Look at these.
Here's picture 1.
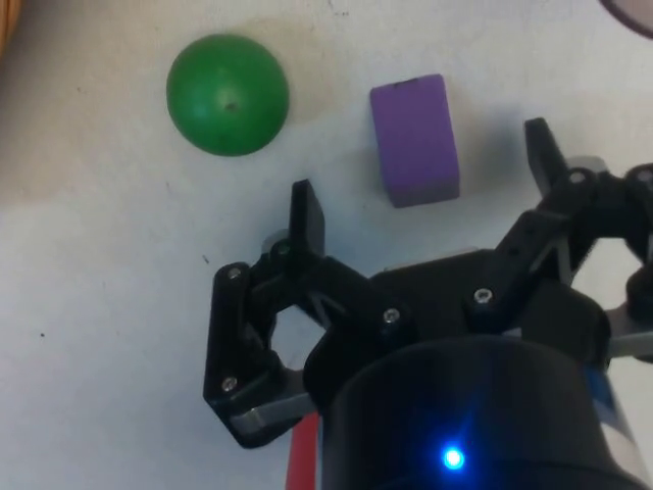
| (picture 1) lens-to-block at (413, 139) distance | 24 cm |
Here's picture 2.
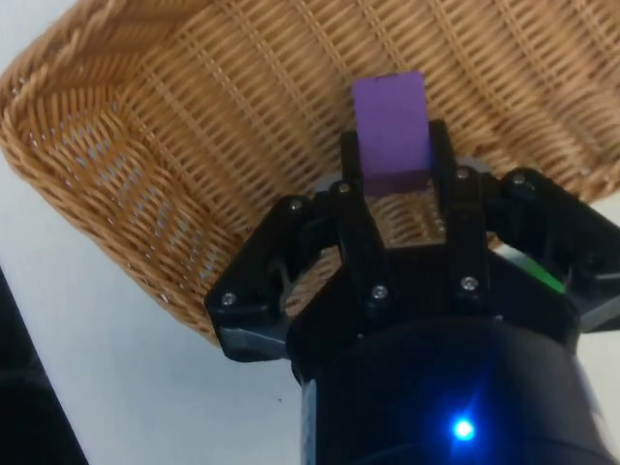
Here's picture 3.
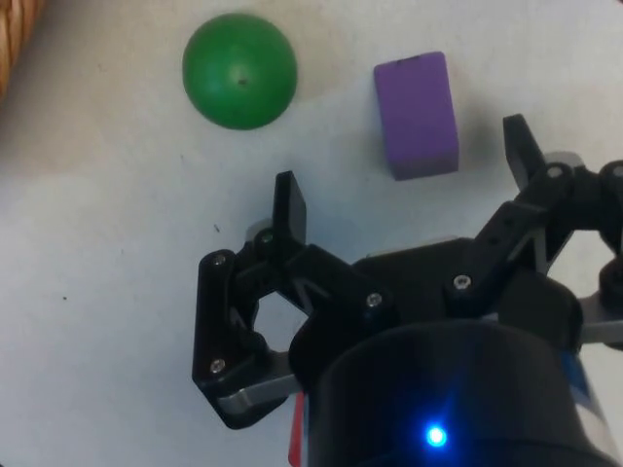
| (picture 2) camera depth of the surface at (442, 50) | 28 cm |
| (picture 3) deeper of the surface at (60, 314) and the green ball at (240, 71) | The surface at (60, 314) |
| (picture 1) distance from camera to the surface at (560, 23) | 23 cm |
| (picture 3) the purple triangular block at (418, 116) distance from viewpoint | 24 cm |
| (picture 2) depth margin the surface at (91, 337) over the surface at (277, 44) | 13 cm |
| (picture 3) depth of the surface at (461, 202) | 29 cm |
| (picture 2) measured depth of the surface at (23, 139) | 28 cm |
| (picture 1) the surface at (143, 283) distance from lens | 32 cm |
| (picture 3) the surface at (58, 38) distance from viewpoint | 25 cm |
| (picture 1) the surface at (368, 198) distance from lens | 28 cm |
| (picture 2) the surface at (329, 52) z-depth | 29 cm |
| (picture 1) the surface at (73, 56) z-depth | 24 cm |
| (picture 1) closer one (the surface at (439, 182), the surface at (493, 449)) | The surface at (493, 449) |
